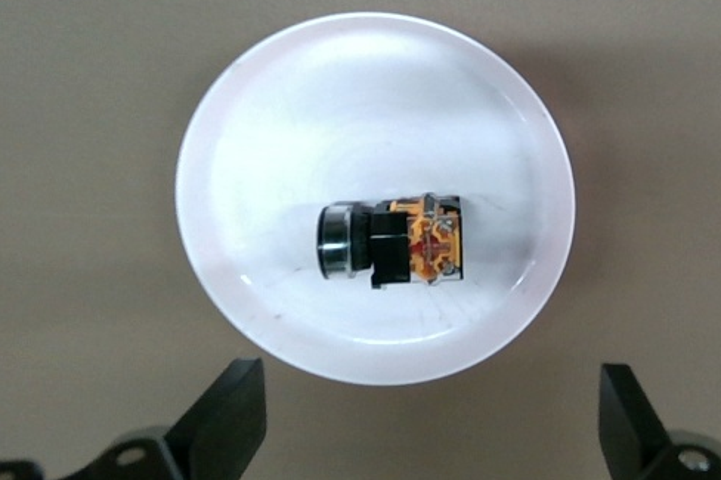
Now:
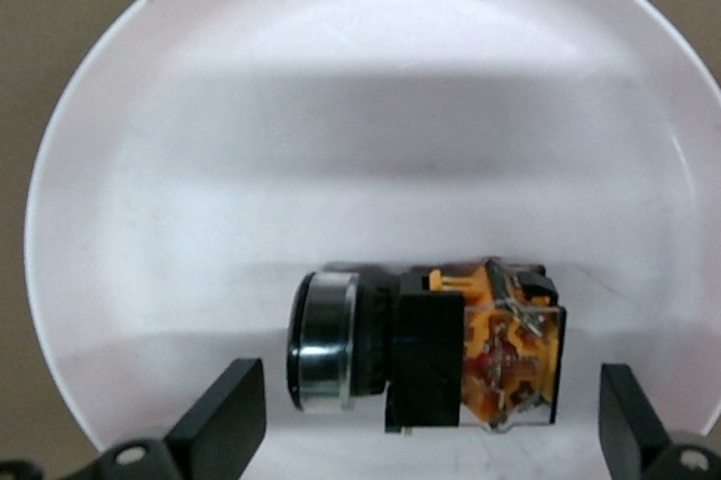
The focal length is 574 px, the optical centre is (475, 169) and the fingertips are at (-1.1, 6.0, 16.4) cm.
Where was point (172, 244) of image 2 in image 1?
[248, 197]
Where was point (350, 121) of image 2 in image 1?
[341, 121]
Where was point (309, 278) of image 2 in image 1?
[325, 209]
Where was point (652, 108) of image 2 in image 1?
[508, 102]
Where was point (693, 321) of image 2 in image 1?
[547, 223]
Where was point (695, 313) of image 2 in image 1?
[548, 219]
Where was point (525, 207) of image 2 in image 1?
[444, 163]
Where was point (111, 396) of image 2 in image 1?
[224, 284]
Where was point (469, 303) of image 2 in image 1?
[410, 216]
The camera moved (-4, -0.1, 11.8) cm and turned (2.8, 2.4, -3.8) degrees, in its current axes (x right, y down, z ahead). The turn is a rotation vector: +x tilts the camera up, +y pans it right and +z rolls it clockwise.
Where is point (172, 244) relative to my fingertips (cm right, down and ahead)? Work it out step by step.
Match in image 1: (248, 197)
Lens distortion: small
Without the rotation = (248, 197) rotated by (-2.8, -2.4, 3.8) degrees = (217, 210)
Parallax in x = 217 − 172 = 45 px
Pixels from centre = 217 − 475 = -258 px
Depth = (focal length × move right − pixels from centre × move ahead) ÷ parallax = (574 × (-4) − (-258) × 11.8) ÷ 45 = (-2296 − (-3044.4)) ÷ 45 = 748.4 ÷ 45 = 16.6 cm
Right of the camera = (x − centre x) × depth ÷ focal length = (172 − 475) × 16.6 ÷ 574 = -8.8 cm
Down from the camera = (y − centre y) × depth ÷ focal length = (244 − 169) × 16.6 ÷ 574 = 2.2 cm
From the fingertips = (right, down, depth) − fingertips = (-8.8, 2.2, 16.6) − (-1.1, 6.0, 16.4) = (-7.7, -3.8, 0.2) cm
Would the fingertips close on that exact spot? no
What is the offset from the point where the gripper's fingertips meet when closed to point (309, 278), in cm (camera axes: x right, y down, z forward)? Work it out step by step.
Match in image 1: (325, 209)
Lens distortion: small
Without the rotation = (325, 209) rotated by (-2.8, -2.4, 3.8) degrees = (295, 227)
Parallax in y = 227 − 278 = -51 px
Pixels from centre = 227 − 169 = 58 px
Depth = (focal length × move down − pixels from centre × move ahead) ÷ parallax = (574 × (-0.1) − 58 × 11.8) ÷ (-51) = (-57.4 − 684.4) ÷ (-51) = -741.8 ÷ (-51) = 14.5 cm
Right of the camera = (x − centre x) × depth ÷ focal length = (309 − 475) × 14.5 ÷ 574 = -4.2 cm
Down from the camera = (y − centre y) × depth ÷ focal length = (278 − 169) × 14.5 ÷ 574 = 2.8 cm
From the fingertips = (right, down, depth) − fingertips = (-4.2, 2.8, 14.5) − (-1.1, 6.0, 16.4) = (-3.1, -3.2, -1.9) cm
Would the fingertips close on that exact spot? no
